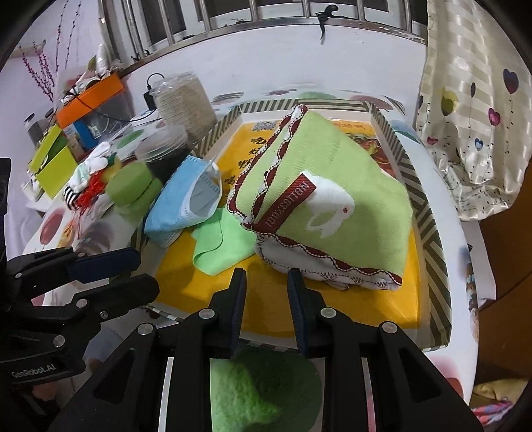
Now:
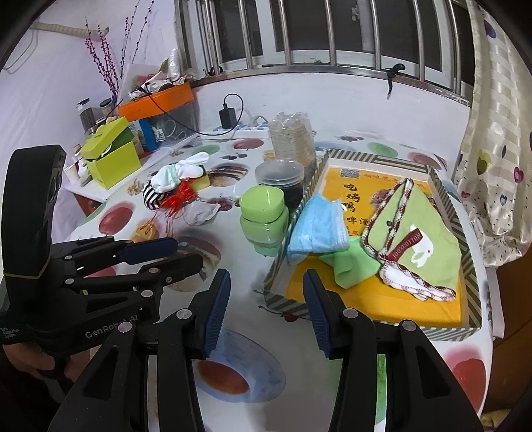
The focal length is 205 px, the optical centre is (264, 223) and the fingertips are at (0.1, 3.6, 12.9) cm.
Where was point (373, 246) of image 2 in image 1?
[243, 212]
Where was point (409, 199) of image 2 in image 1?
[295, 133]
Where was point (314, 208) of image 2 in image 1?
[180, 174]
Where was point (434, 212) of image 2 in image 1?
[357, 150]
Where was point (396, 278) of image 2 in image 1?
[280, 258]
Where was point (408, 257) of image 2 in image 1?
[299, 222]
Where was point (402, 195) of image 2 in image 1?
[287, 130]
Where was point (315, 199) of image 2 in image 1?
[186, 163]
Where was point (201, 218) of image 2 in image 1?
[104, 210]
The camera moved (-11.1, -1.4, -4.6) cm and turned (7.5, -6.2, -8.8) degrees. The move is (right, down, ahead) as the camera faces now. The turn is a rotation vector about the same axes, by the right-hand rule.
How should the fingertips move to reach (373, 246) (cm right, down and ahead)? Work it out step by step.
In image 1: (243, 212)
Lens distortion: too large to triangulate
Depth ≈ 18.7 cm
Right of the camera ≈ 11.1 cm
Down from the camera ≈ 2.4 cm
From the fingertips = (right, down, depth) − fingertips = (11.1, 2.4, 18.7) − (0.1, 3.6, 12.9) = (11.0, -1.2, 5.8) cm
Would closing now pinch that exact spot? no
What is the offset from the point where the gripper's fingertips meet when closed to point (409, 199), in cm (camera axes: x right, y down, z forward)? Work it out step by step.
In image 1: (295, 133)
Lens distortion: too large to triangulate
Depth ≈ 17.7 cm
Right of the camera ≈ 15.3 cm
Down from the camera ≈ -2.5 cm
From the fingertips = (right, down, depth) − fingertips = (15.3, -2.5, 17.7) − (0.1, 3.6, 12.9) = (15.2, -6.1, 4.8) cm
Would closing now pinch that exact spot? no
